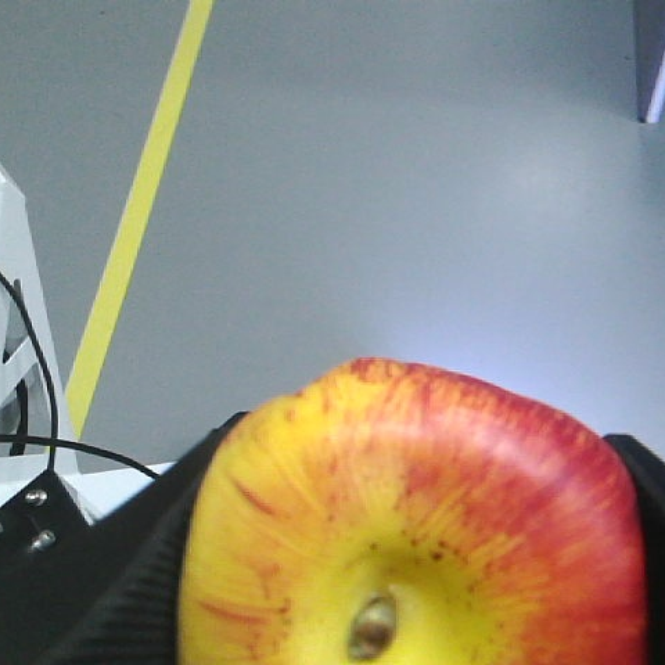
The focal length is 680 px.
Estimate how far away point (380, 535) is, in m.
0.089
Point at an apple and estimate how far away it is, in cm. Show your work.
Position in the image: (401, 513)
Edges: (194, 511), (636, 511)
Span in the image = 636 - 194 = 442 px
Real span ≈ 6.1 cm
Distance from the camera = focal length × real span / span in the image = 680 × 6.1 / 442 = 9.4 cm
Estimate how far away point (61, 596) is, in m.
0.072
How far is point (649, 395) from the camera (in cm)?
117.9
